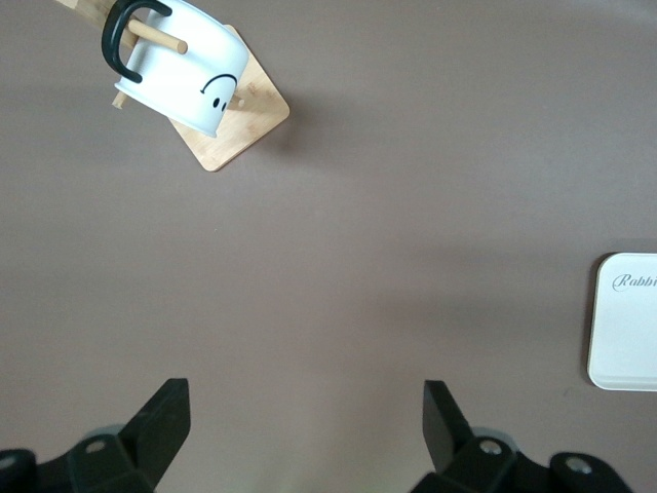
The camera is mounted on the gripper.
Guess how far the black handle is from the lens. Tell me briefly.
The depth is 29.3cm.

Where's the cup relative to the claw, left or right? Tell me briefly.
I'm going with left.

For the hand to aim right at the cup, up or down according to its camera? Tell me briefly.
Up, in the image.

Question for the scene: gripper goes 13cm ahead in its facing direction — is the cup still beyond it? (Y/N)
Y.

To aim straight at the black handle, how far up or down in the gripper's own frame should the gripper travel? Tell me briefly.
Nudge it 19.9cm up.

